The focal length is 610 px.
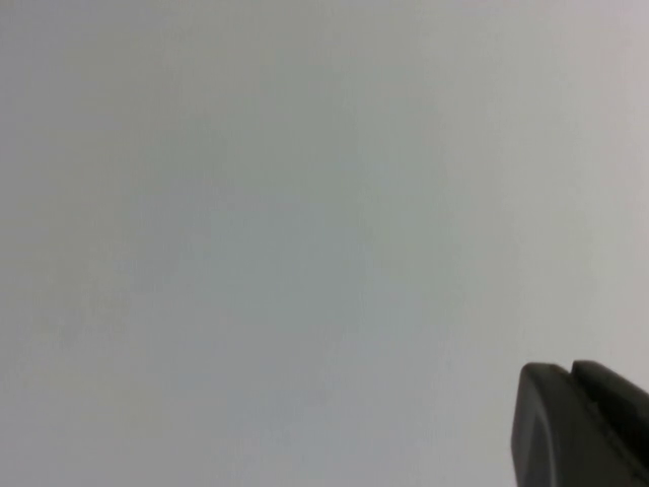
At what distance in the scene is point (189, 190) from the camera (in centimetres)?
48.1

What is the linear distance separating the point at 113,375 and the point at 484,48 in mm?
387

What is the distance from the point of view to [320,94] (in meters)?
0.475

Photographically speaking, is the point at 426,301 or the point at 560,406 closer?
the point at 560,406

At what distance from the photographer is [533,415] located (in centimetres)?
9.9

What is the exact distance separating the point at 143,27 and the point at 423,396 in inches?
14.19

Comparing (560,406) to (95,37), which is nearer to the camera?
(560,406)

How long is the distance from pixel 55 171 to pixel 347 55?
0.245m

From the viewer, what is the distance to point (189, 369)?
490 millimetres

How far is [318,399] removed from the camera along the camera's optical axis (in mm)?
488

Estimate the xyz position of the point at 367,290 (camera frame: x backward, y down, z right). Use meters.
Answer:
(-0.484, 0.031, 0.037)

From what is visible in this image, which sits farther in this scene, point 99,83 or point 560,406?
point 99,83

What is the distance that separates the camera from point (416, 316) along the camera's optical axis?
0.484 meters

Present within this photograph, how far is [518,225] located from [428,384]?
143mm

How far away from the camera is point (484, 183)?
0.479 meters

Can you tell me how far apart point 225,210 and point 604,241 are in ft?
0.975

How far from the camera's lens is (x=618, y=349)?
19.09 inches

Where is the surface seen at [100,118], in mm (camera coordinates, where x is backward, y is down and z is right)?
(-479, -104, -171)

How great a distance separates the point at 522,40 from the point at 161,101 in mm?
282

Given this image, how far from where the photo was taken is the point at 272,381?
1.601ft

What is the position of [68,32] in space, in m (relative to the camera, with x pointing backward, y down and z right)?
(-0.477, -0.169, -0.195)
